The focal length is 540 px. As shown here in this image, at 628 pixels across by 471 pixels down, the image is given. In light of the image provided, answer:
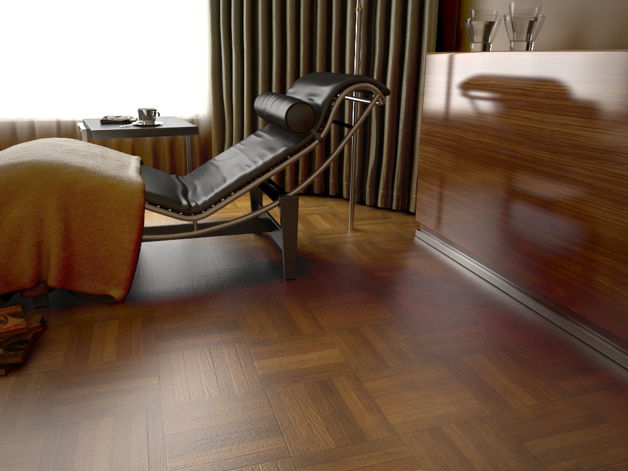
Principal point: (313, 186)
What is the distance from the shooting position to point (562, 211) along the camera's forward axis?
5.76 feet

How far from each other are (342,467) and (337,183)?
235cm

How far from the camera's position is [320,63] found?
327cm

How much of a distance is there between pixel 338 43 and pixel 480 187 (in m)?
1.44

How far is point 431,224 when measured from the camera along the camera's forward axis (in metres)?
2.55

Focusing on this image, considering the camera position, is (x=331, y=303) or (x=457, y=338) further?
(x=331, y=303)

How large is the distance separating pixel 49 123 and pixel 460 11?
2588 mm

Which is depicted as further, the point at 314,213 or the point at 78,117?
the point at 78,117

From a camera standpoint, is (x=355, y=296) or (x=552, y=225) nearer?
(x=552, y=225)

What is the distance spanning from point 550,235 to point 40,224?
1.70 m

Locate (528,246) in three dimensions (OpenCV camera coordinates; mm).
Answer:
(759, 210, 1912)

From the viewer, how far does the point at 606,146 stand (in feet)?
5.17

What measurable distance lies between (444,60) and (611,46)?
64 cm

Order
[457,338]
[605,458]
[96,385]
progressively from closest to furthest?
[605,458] → [96,385] → [457,338]

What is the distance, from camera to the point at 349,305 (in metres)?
1.93

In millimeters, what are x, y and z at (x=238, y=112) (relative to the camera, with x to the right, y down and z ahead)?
(-492, -482, 3521)

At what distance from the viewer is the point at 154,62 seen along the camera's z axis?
3575 mm

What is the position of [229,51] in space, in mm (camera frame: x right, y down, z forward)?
(-549, -875, 3499)

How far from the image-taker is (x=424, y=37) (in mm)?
2906

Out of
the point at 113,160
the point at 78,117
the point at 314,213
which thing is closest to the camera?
the point at 113,160

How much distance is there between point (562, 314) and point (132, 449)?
4.55 feet

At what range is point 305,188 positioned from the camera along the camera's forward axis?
349 cm

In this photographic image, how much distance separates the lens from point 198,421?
1300mm
